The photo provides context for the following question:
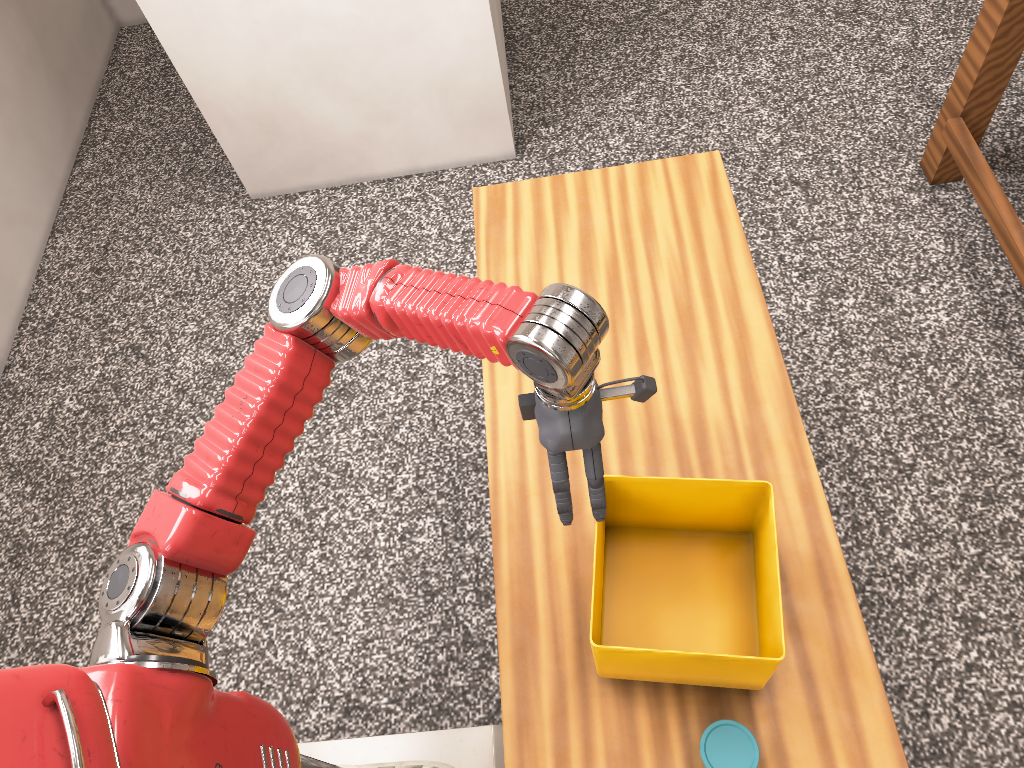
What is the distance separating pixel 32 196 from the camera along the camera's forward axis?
9.441 feet

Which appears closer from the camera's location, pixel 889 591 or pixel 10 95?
pixel 889 591

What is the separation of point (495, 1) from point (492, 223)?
65.14 inches

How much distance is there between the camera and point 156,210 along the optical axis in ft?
9.62

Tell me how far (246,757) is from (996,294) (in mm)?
2290

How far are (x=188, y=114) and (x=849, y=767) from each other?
3.28 meters

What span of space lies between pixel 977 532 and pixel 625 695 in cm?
130.8

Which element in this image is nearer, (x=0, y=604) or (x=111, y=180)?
(x=0, y=604)

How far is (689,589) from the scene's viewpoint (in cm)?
109.4

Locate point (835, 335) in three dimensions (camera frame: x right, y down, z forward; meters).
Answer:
(0.936, -0.140, 2.238)

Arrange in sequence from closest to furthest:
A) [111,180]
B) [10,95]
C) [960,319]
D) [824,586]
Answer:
[824,586], [960,319], [10,95], [111,180]

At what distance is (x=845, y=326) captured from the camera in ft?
7.38

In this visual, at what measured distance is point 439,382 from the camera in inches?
92.26

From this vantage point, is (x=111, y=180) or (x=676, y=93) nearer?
(x=676, y=93)

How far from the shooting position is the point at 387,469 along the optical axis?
221.2cm

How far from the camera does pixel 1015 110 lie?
8.513ft

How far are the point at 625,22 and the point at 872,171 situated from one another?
121.1 centimetres

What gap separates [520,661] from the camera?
1078 millimetres

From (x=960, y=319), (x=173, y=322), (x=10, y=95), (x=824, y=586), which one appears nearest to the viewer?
(x=824, y=586)

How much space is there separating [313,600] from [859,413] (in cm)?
154.7

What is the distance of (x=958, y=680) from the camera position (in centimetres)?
173.0

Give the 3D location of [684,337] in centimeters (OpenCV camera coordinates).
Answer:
(29.4, -7.9, 132.0)

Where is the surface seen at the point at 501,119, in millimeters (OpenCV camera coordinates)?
(-36, -909, 2659)
